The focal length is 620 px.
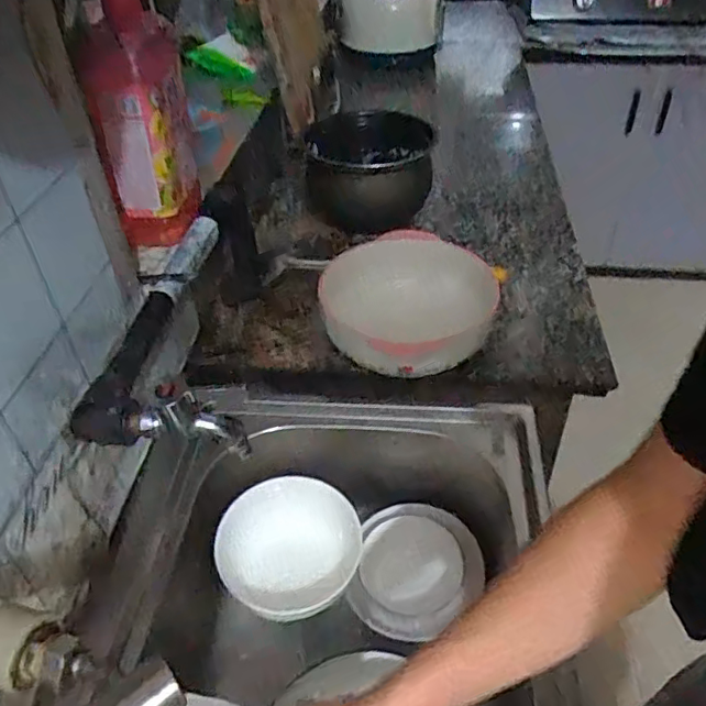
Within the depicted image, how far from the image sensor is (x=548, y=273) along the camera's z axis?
832 millimetres

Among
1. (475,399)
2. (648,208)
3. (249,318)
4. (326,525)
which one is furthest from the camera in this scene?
(648,208)

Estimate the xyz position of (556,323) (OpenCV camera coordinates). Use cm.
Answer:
(24.9, -3.6, 74.8)

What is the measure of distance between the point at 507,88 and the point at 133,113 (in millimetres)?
1755

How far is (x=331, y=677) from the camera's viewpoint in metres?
0.626

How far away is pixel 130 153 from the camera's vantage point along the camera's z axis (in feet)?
2.034

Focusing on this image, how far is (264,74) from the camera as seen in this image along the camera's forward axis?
1161 millimetres

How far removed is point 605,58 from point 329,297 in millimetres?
1405

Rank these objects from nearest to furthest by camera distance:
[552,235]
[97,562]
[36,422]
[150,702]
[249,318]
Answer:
[150,702]
[36,422]
[97,562]
[249,318]
[552,235]

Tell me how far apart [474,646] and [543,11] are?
1.802 m

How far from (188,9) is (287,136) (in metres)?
0.275

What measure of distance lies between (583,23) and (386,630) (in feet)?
5.634

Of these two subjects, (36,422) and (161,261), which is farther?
(161,261)

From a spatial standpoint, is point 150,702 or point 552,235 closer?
point 150,702

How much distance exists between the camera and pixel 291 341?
74.7 centimetres

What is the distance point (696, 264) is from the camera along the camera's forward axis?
1892mm

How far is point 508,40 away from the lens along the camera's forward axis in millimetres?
1973

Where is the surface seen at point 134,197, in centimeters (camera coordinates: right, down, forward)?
(-23.7, -16.9, 67.4)

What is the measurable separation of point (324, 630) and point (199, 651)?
130mm

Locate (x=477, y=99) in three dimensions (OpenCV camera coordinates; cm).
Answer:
(40.2, -81.6, 195.8)

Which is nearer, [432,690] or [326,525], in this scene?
[432,690]

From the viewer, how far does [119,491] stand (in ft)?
1.877

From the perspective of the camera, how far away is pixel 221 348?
2.408 feet
